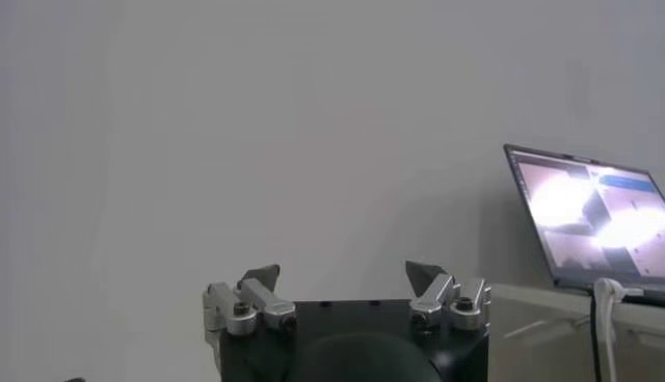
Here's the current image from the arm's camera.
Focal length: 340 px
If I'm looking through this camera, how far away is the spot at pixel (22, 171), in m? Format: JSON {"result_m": 0.475}
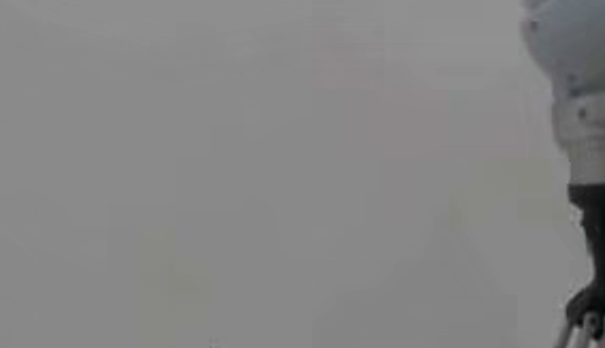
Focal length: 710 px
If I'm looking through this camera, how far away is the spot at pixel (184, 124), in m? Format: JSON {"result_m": 0.669}
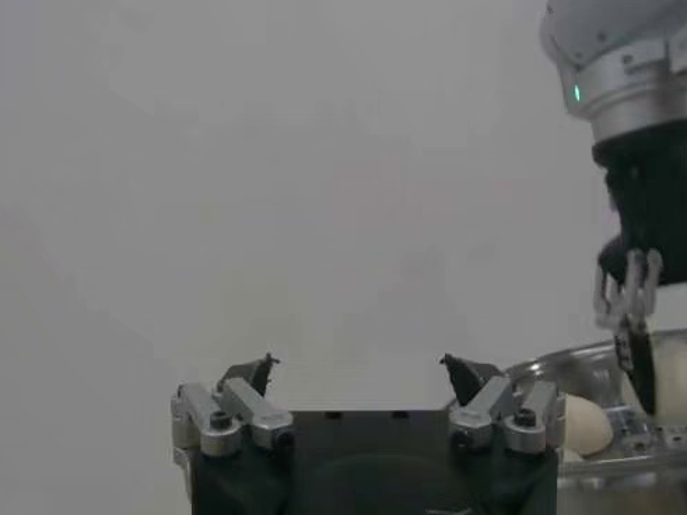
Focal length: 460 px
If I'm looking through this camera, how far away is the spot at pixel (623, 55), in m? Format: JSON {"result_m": 0.281}
